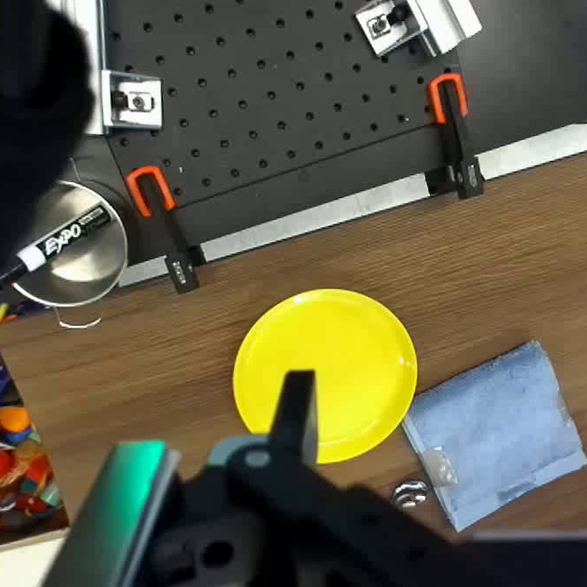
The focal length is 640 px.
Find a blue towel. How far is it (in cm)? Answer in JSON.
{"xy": [489, 426], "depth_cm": 70.7}
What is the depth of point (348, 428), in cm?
68.6
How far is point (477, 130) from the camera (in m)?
0.61
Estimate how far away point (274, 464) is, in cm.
11.2
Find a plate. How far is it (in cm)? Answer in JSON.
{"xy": [329, 334], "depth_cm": 65.3}
